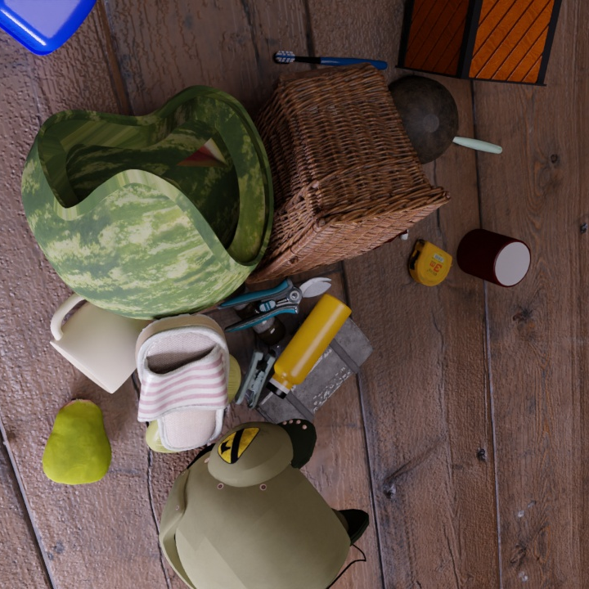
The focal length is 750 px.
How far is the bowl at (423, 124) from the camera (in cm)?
101.4
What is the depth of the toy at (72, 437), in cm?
94.0
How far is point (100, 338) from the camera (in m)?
0.840
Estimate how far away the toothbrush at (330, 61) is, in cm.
96.8
